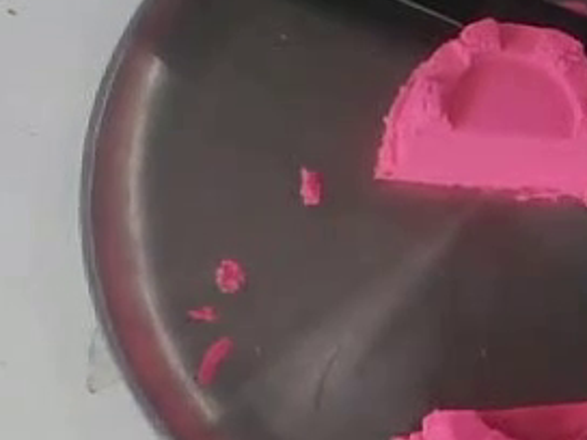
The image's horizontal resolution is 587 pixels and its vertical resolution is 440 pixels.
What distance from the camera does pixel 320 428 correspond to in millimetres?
333

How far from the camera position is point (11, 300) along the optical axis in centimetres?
35.1

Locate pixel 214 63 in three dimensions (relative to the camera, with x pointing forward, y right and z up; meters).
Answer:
(0.371, -0.027, 0.054)

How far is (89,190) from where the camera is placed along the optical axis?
348mm

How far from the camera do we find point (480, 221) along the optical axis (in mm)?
354

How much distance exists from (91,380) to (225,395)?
4.3 centimetres

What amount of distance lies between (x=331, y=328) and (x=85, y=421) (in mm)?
84

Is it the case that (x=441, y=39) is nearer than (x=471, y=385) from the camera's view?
No

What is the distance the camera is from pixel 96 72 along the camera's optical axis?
377mm

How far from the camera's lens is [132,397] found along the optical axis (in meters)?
0.341

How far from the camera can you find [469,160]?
348mm

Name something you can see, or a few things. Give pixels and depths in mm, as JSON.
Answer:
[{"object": "knife", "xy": [512, 1], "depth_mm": 364}]

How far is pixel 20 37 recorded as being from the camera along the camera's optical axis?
0.381 meters

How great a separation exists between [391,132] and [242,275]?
7.0 centimetres

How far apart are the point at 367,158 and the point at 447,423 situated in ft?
0.331

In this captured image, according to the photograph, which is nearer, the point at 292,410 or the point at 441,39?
the point at 292,410

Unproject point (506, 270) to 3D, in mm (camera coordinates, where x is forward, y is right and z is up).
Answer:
(349, 70, -17)
